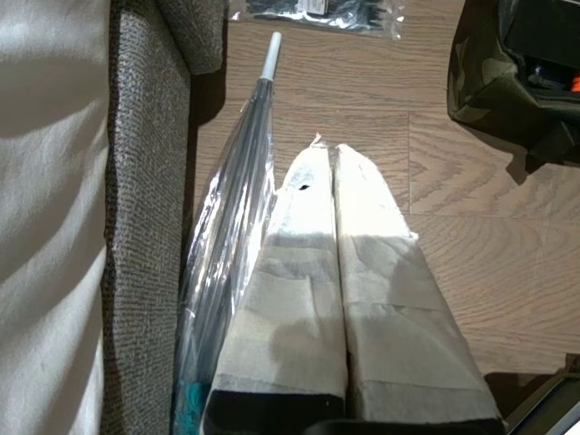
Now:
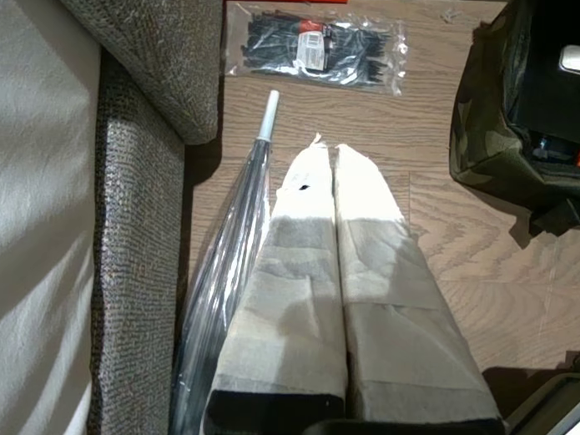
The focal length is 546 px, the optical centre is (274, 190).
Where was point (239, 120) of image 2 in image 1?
[243, 63]
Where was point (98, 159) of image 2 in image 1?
[112, 42]
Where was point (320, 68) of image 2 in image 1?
[320, 12]
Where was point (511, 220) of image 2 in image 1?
[508, 157]
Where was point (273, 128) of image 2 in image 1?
[275, 69]
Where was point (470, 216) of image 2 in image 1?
[467, 154]
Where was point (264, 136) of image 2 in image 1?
[267, 76]
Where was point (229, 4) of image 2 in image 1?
out of view
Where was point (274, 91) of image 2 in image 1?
[277, 33]
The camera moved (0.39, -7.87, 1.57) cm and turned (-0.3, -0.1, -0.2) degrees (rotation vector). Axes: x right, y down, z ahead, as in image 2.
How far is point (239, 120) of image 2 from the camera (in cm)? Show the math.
Match in image 1: (243, 63)
Lens distortion: small
Corrected for the turn = (243, 63) rotated by (0.3, 0.1, 0.2) degrees = (244, 60)
Shift in y = 60 − 120 = -60 px
Pixels from centre = 60 − 190 = -130 px
Depth = (focal length × move down − pixels from centre × move ahead) / shift = (546 × (-7.87) − (-130) × 1.57) / (-60) = (-4297.02 − (-204.1)) / (-60) = -4092.92 / (-60) = 68.2 cm
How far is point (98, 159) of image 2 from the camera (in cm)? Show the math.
Match in image 1: (112, 42)
Lens distortion: small
Corrected for the turn = (112, 42) rotated by (0.3, 0.1, 0.2) degrees = (113, 38)
Shift in y = 38 − 159 = -121 px
Pixels from centre = 38 − 190 = -152 px
Depth = (focal length × move down − pixels from centre × move ahead) / shift = (546 × (-7.87) − (-152) × 1.57) / (-121) = (-4297.02 − (-238.64)) / (-121) = -4058.38 / (-121) = 33.5 cm
